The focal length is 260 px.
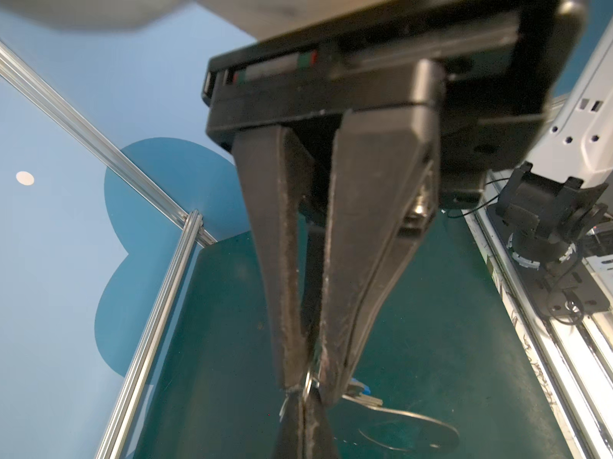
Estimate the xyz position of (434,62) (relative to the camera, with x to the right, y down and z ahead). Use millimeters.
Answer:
(28, -34, 61)

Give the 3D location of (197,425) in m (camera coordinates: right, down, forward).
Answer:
(-0.208, 0.349, 0.455)

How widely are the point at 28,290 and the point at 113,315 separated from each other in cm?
14.1

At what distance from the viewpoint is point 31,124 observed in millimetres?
491

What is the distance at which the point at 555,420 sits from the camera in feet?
0.920

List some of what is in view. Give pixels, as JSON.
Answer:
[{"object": "keyring", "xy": [428, 427]}, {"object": "keys", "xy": [361, 399]}, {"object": "small wire ring", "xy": [309, 381]}]

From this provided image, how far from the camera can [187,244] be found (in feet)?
2.262

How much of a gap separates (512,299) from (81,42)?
80.3cm

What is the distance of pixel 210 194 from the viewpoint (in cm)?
69.0

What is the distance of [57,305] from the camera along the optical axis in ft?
1.458

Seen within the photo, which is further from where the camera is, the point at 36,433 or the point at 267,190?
the point at 36,433

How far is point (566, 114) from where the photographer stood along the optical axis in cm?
27.9

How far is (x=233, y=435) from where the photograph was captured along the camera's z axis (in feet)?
1.369

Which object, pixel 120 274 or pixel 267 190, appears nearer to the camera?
pixel 267 190

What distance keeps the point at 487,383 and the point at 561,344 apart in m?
0.099

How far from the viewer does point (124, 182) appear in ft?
2.042

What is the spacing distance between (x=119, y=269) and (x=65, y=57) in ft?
1.246

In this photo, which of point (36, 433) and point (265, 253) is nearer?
point (265, 253)
